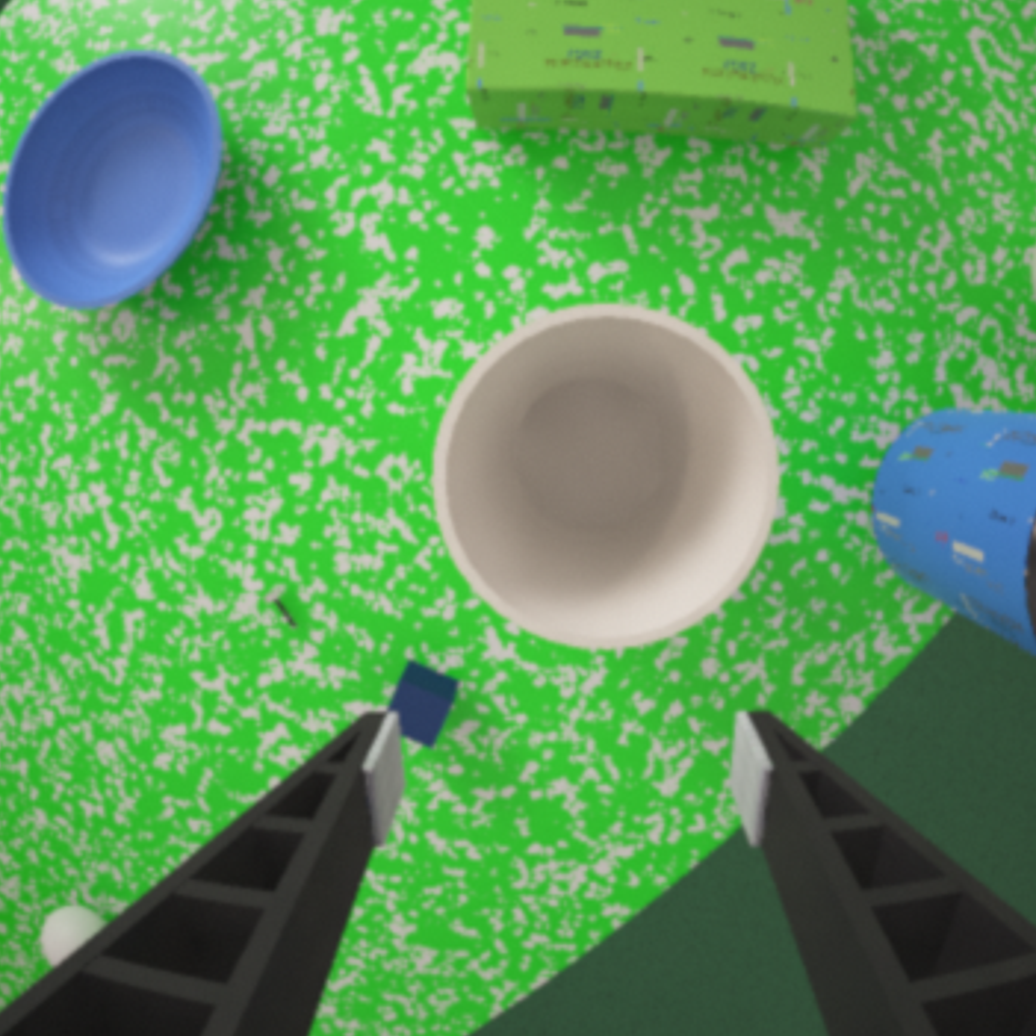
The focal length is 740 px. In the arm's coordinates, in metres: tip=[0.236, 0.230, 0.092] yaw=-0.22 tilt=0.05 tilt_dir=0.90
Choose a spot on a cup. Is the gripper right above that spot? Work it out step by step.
Cup: pixel (606, 476)
Spot straight below the gripper: (559, 612)
Offset right in the image: about 0.017 m
Offset up in the image: about 0.027 m
Image right, in the arm's axes = (cos(yaw), sin(yaw)) = (cos(-0.22), sin(-0.22)) = (0.976, -0.218)
Image up, in the arm's axes = (-sin(yaw), cos(yaw)) = (0.218, 0.976)
Move = offset right * image right + offset up * image up = 0.017 * (0.976, -0.218) + 0.027 * (0.218, 0.976) = (0.022, 0.023) m
Target = tip + move = (0.236, 0.230) + (0.022, 0.023) = (0.258, 0.253) m
Length of the move = sqrt(0.022^2 + 0.023^2) = 0.032 m
Lined up (within 0.02 m)? 0.032 >= 0.02, so no
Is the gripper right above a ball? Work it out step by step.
Ball: pixel (69, 931)
Spot straight below the gripper: (559, 612)
Offset right in the image: about -0.242 m
Offset up in the image: about -0.187 m
Image right, in the arm's axes = (cos(yaw), sin(yaw)) = (cos(-0.22), sin(-0.22)) = (0.976, -0.218)
Image up, in the arm's axes = (-sin(yaw), cos(yaw)) = (0.218, 0.976)
Move = offset right * image right + offset up * image up = -0.242 * (0.976, -0.218) + (-0.187) * (0.218, 0.976) = (-0.277, -0.130) m
Target = tip + move = (0.236, 0.230) + (-0.277, -0.130) = (-0.041, 0.100) m
Length of the move = sqrt((-0.277)^2 + (-0.130)^2) = 0.306 m
Lined up (within 0.02 m)? 0.306 >= 0.02, so no
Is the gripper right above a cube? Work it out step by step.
Cube: pixel (423, 703)
Spot straight below the gripper: (559, 612)
Offset right in the image: about -0.048 m
Offset up in the image: about -0.051 m
Image right, in the arm's axes = (cos(yaw), sin(yaw)) = (cos(-0.22), sin(-0.22)) = (0.976, -0.218)
Image up, in the arm's axes = (-sin(yaw), cos(yaw)) = (0.218, 0.976)
Move = offset right * image right + offset up * image up = -0.048 * (0.976, -0.218) + (-0.051) * (0.218, 0.976) = (-0.058, -0.039) m
Target = tip + move = (0.236, 0.230) + (-0.058, -0.039) = (0.178, 0.191) m
Length of the move = sqrt((-0.058)^2 + (-0.039)^2) = 0.070 m
Lined up (within 0.02 m)? 0.070 >= 0.02, so no
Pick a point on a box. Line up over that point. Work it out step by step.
Box: pixel (659, 19)
Spot straight below the gripper: (559, 612)
Offset right in the image: about 0.033 m
Offset up in the image: about 0.185 m
Image right, in the arm's axes = (cos(yaw), sin(yaw)) = (cos(-0.22), sin(-0.22)) = (0.976, -0.218)
Image up, in the arm's axes = (-sin(yaw), cos(yaw)) = (0.218, 0.976)
Move = offset right * image right + offset up * image up = 0.033 * (0.976, -0.218) + 0.185 * (0.218, 0.976) = (0.073, 0.173) m
Target = tip + move = (0.236, 0.230) + (0.073, 0.173) = (0.309, 0.403) m
Length of the move = sqrt(0.073^2 + 0.173^2) = 0.188 m
Lined up before moving (within 0.02 m)? 0.188 >= 0.02, so no
